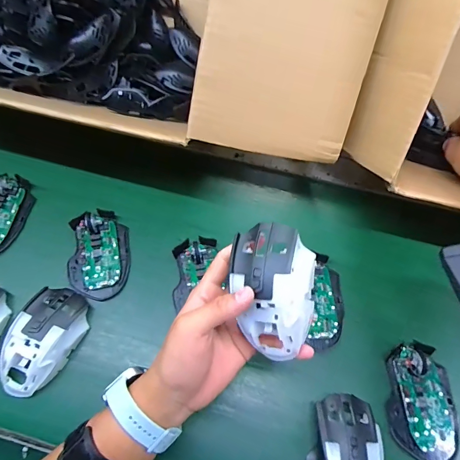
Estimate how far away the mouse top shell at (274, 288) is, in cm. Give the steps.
Edge pixels: (277, 222), (271, 360)
Physical size ≈ 11.5 cm
Apparent size = √((277 − 271)² + (360 − 222)²) = 138 px
Focal length ≈ 350 px
Distance = focal length × physical size / apparent size = 350 × 11.5 / 138 = 29.2 cm
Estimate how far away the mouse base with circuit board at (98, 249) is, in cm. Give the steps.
Edge pixels: (98, 209), (98, 301)
Physical size ≈ 11.5 cm
Apparent size = 301 − 209 = 92 px
Distance = focal length × physical size / apparent size = 350 × 11.5 / 92 = 43.8 cm
